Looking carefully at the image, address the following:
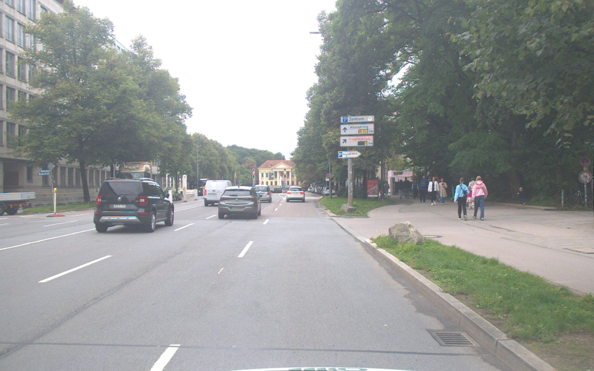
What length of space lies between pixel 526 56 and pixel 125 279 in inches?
258

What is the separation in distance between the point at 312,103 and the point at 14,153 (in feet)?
91.1

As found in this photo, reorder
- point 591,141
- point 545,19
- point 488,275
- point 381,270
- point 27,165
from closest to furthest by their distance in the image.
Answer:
point 545,19, point 488,275, point 381,270, point 591,141, point 27,165

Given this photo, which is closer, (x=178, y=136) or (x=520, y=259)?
(x=520, y=259)

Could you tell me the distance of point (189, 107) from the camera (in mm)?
65335

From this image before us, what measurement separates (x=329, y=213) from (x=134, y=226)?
14162 millimetres

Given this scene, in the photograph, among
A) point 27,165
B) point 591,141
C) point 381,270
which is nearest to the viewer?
point 381,270

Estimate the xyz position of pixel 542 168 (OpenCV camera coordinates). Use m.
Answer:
(12.63, -0.71, 26.21)

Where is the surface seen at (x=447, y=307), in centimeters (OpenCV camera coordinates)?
(179, 146, 612)

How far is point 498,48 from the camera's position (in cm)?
525

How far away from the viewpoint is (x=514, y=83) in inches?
223

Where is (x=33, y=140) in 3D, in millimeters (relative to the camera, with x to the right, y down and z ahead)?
(-21304, -3150, 39726)

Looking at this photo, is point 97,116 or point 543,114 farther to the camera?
point 97,116

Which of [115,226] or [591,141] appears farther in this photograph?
[591,141]

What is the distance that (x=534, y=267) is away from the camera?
28.4ft

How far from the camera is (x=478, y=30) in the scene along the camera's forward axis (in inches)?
204

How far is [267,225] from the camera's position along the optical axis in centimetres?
2005

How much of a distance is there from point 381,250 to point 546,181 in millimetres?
18690

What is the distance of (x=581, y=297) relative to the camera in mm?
6262

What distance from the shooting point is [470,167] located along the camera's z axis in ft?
100

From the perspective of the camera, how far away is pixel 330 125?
1635 inches

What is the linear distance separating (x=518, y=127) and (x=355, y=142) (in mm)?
9456

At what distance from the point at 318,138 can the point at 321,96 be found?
3.57 metres
